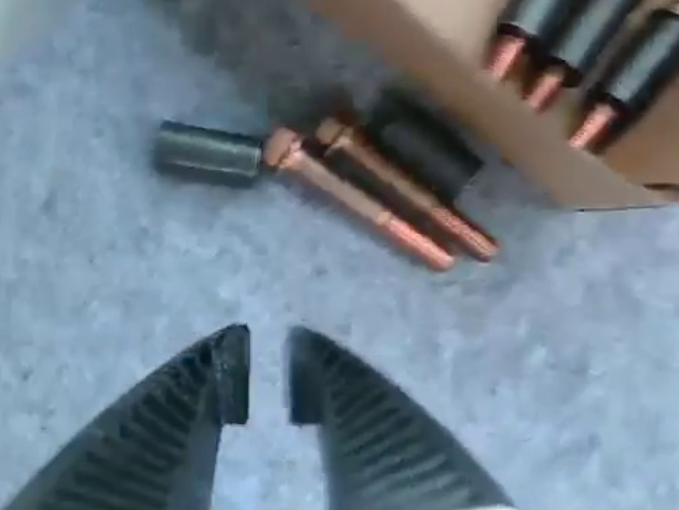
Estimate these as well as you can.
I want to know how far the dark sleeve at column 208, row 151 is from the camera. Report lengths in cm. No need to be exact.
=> Approx. 21 cm
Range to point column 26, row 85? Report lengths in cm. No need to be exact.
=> Approx. 22 cm
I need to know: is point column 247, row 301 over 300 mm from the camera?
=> No
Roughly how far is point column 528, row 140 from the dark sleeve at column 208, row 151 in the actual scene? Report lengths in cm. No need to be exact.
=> Approx. 11 cm
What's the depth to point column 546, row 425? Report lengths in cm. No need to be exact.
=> Approx. 22 cm
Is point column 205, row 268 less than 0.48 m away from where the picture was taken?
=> Yes
